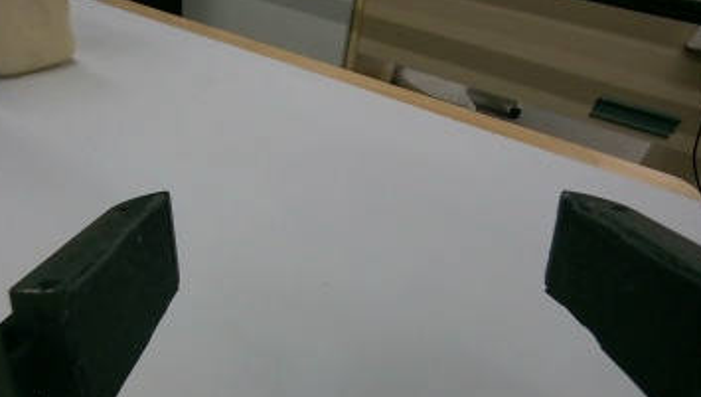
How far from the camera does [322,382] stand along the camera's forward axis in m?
0.171

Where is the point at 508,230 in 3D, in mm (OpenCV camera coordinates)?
(100, 20, 280)

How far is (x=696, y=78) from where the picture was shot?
1152mm

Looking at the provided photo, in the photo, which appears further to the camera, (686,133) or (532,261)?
(686,133)

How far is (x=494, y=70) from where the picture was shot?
136.4cm

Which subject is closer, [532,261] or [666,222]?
[532,261]

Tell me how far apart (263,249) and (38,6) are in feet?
0.929

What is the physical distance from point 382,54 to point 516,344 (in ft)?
4.612

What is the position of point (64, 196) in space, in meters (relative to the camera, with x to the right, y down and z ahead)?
(-0.159, -0.001, 0.228)

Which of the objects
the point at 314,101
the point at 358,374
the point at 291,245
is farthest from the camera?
the point at 314,101

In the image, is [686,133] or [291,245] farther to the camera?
[686,133]

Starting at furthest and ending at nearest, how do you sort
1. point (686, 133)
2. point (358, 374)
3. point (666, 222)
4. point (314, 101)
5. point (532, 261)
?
1. point (686, 133)
2. point (314, 101)
3. point (666, 222)
4. point (532, 261)
5. point (358, 374)

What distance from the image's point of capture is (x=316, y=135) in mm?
337

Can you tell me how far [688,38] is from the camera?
3.665ft

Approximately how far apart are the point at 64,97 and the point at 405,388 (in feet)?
1.051

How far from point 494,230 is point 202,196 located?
18.2 centimetres

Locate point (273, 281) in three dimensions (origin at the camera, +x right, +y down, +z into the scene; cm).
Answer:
(-3.8, 4.0, 20.8)

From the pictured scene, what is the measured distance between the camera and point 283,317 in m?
0.192

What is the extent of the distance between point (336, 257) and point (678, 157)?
143.2 cm

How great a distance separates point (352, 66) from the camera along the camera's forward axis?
1.535 m

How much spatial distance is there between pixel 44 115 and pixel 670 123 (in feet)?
4.775

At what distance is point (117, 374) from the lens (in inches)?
2.77

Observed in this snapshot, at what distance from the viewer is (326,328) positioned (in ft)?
0.632
